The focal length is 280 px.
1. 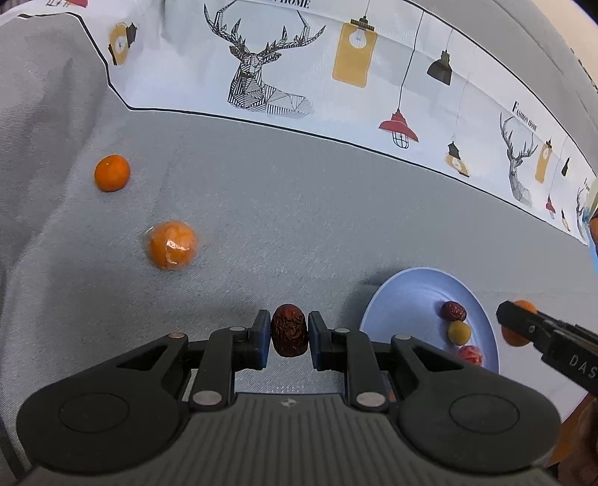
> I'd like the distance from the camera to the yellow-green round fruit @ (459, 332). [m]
0.253
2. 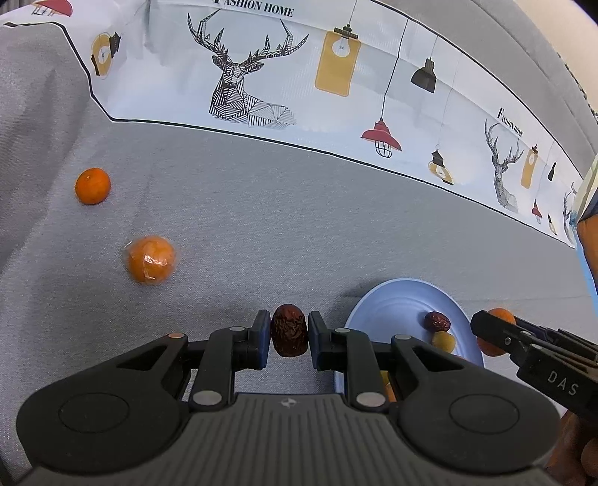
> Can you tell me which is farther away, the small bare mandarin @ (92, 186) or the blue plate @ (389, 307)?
blue plate
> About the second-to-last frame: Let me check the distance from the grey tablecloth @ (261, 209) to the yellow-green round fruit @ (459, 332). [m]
0.250
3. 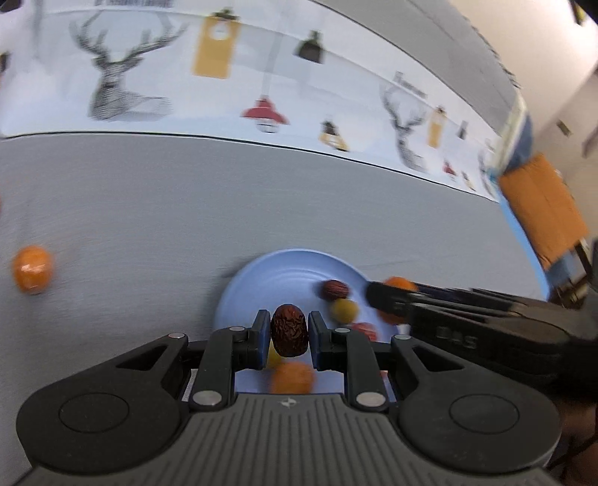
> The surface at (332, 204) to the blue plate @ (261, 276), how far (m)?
0.182
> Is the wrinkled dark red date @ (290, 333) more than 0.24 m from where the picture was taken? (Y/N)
N.
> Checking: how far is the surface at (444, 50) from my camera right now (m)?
0.508
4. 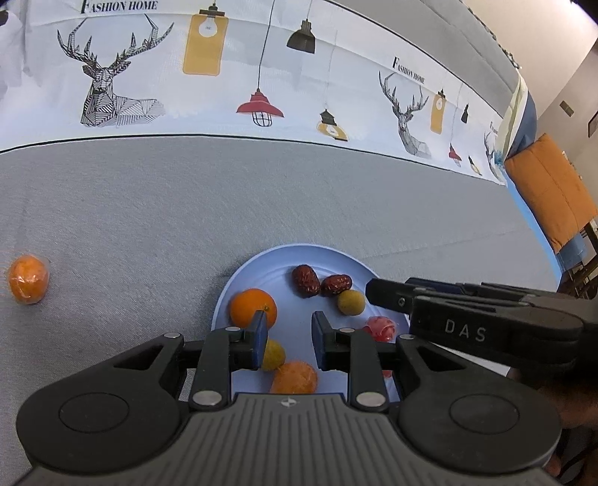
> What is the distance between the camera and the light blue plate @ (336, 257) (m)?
0.284
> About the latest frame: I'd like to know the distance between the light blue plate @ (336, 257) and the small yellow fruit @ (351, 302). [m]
0.049
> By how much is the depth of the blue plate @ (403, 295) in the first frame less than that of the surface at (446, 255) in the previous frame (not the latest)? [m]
0.209
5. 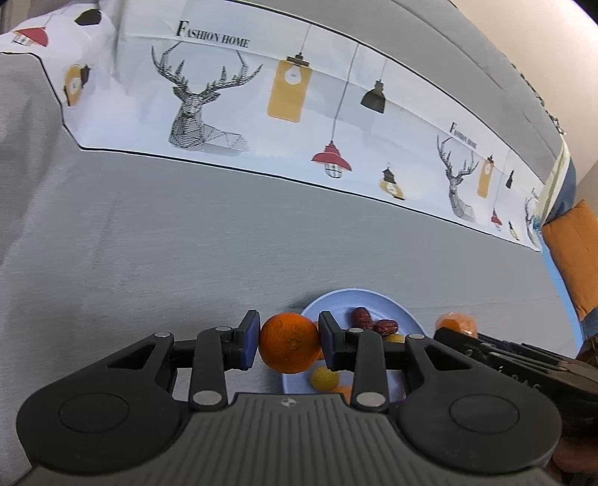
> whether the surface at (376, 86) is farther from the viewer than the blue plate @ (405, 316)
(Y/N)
Y.
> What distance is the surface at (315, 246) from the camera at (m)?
0.359
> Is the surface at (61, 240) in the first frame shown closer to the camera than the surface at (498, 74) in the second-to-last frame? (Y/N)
Y.
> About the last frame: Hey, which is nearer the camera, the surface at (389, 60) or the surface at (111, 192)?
surface at (111, 192)
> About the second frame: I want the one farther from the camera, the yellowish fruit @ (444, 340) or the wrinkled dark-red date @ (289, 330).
yellowish fruit
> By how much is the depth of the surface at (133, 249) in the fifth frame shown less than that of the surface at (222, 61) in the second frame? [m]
0.091
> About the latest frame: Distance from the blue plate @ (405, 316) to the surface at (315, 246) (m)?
0.145
